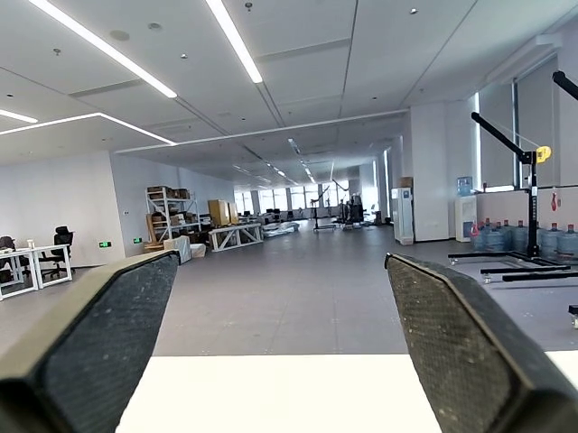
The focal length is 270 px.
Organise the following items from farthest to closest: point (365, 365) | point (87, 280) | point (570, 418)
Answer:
point (365, 365), point (87, 280), point (570, 418)

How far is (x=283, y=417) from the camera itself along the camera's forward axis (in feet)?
1.189

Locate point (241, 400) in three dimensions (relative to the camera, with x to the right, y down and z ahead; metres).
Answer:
(-0.069, 0.241, 0.401)

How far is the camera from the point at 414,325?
0.256 feet

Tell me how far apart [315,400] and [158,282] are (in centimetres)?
38.3

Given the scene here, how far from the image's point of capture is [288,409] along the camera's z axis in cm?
37.3

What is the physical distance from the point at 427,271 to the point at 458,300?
0.041 ft

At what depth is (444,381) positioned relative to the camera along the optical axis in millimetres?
64

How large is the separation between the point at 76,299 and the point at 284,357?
1.611 feet

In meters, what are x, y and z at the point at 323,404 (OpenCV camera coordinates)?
(0.048, 0.231, 0.376)

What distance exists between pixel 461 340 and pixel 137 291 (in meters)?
0.078

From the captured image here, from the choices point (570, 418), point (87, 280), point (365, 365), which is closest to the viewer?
point (570, 418)

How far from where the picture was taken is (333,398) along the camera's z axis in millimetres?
386

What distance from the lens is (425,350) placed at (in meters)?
0.073

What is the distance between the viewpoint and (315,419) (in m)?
0.353

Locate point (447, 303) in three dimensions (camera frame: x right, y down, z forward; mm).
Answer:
(37, 16, 63)

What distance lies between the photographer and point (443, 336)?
0.212 feet

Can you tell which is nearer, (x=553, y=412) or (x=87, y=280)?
(x=553, y=412)

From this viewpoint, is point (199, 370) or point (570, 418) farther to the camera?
point (199, 370)

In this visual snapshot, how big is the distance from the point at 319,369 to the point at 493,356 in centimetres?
45.1

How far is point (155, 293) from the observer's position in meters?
0.081

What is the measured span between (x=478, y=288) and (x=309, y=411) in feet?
1.239
